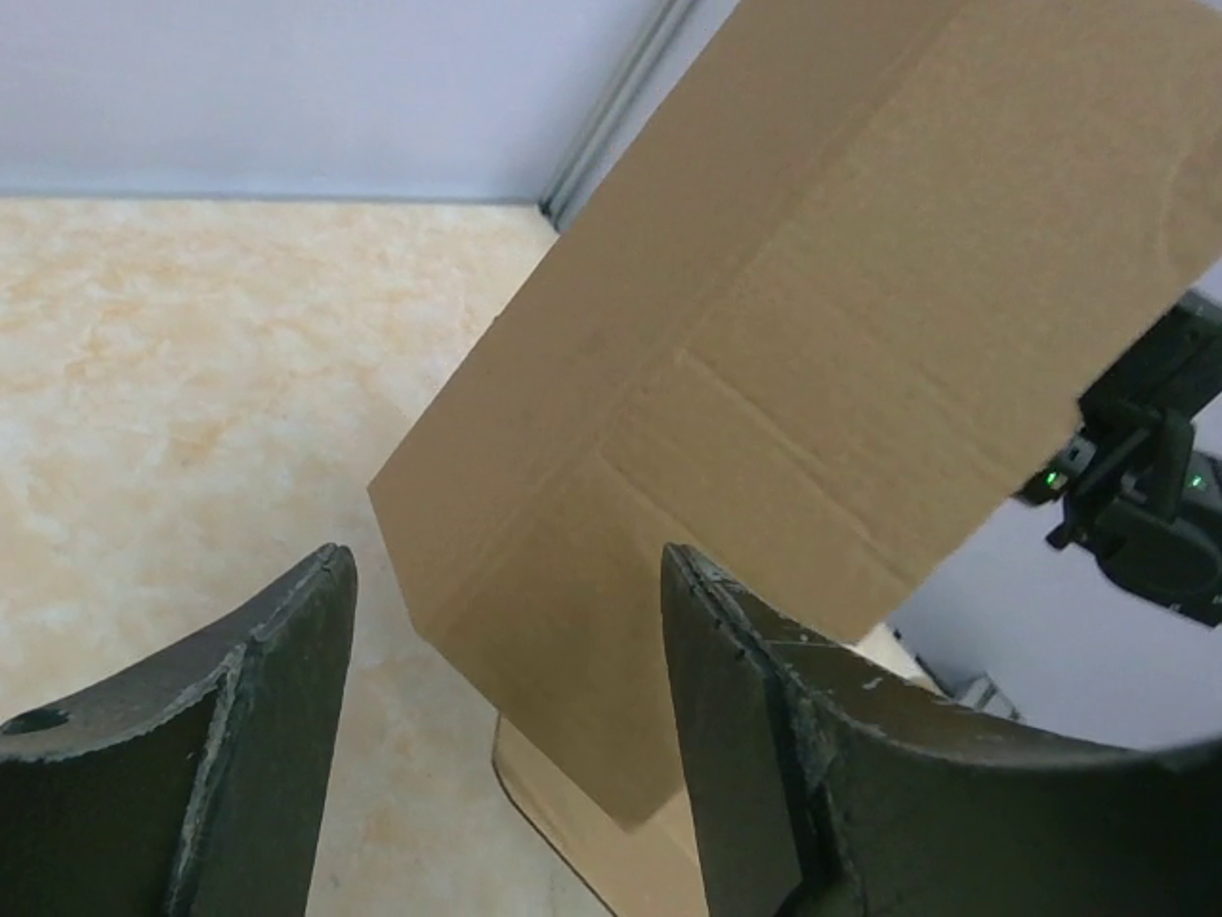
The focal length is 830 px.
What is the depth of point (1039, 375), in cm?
13.9
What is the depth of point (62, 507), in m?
0.480
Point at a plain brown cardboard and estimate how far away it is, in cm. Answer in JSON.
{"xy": [928, 190], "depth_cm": 14.2}
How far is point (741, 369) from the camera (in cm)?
15.4
